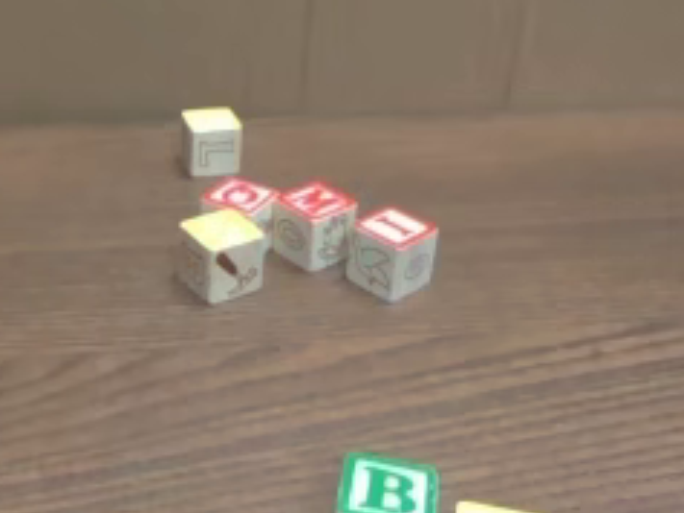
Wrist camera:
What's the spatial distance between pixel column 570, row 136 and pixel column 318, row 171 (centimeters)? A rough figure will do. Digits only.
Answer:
18
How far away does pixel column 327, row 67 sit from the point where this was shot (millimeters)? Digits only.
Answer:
624
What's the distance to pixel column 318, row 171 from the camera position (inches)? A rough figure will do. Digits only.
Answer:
22
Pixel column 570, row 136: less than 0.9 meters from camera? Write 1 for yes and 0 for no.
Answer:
1
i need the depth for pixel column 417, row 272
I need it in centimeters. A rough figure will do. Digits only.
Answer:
45
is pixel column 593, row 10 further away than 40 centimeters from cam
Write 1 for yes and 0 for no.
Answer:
1
